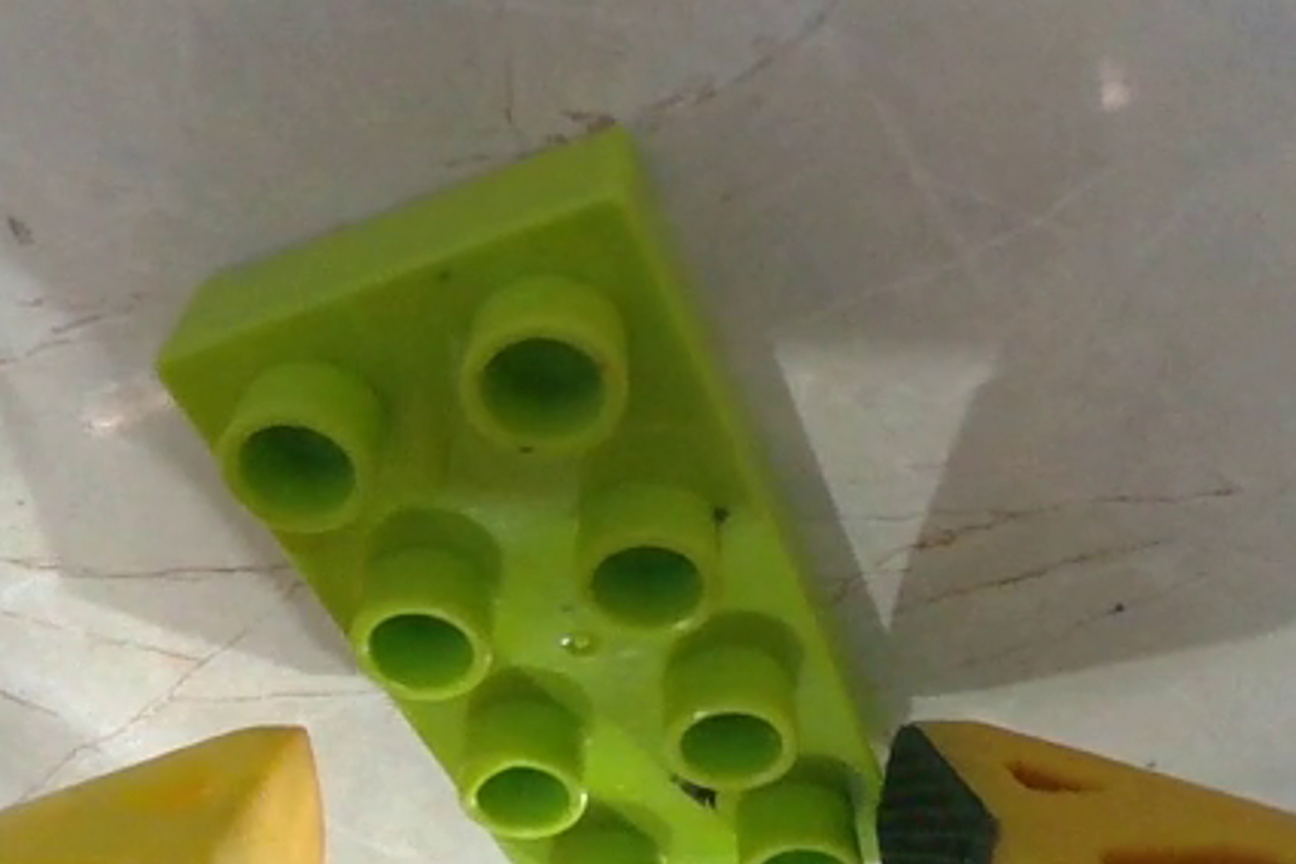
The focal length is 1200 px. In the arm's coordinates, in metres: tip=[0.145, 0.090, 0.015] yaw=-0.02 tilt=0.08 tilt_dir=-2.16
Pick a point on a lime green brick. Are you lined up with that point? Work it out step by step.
Lime green brick: pixel (540, 609)
Going straight down, the gripper lands at: (604, 789)
Error right in the picture ≈ -0.004 m
Error up in the picture ≈ 0.018 m
Picture right, in the arm's axes = (cos(yaw), sin(yaw)) = (cos(-0.02), sin(-0.02)) = (1.000, -0.020)
Picture up, in the arm's axes = (-sin(yaw), cos(yaw)) = (0.020, 1.000)
Move = error right × picture right + error up × picture up = -0.004 × (1.000, -0.020) + 0.018 × (0.020, 1.000) = (-0.004, 0.018) m
Target = tip + move = (0.145, 0.090) + (-0.004, 0.018) = (0.141, 0.108) m
Length of the move = √((-0.004)² + 0.018²) = 0.018 m
Lined up (within 0.02 m)? 0.018 < 0.02, so yes
